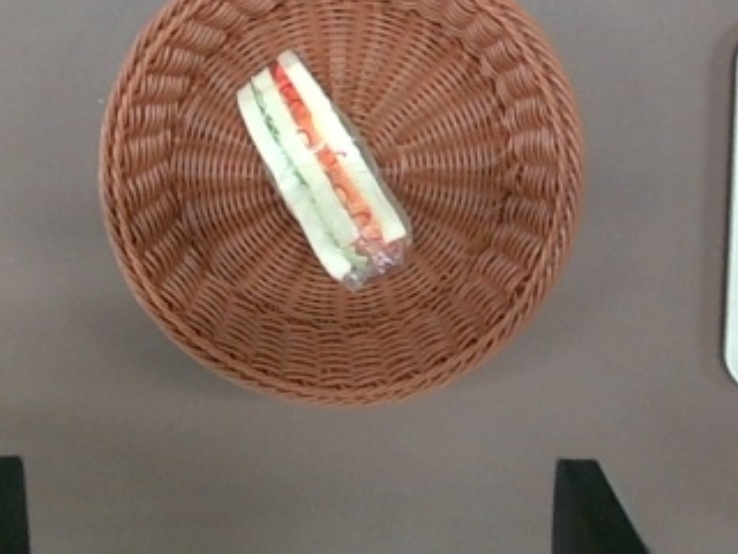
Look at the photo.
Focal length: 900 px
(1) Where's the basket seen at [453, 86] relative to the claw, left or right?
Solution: right
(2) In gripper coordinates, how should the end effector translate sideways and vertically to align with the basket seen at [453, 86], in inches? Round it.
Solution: 3 inches right, then 2 inches up
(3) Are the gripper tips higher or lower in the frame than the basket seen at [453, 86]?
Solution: lower
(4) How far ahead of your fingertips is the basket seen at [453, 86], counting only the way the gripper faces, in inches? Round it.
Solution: 17 inches
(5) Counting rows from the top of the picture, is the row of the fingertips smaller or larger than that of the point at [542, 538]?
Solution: smaller
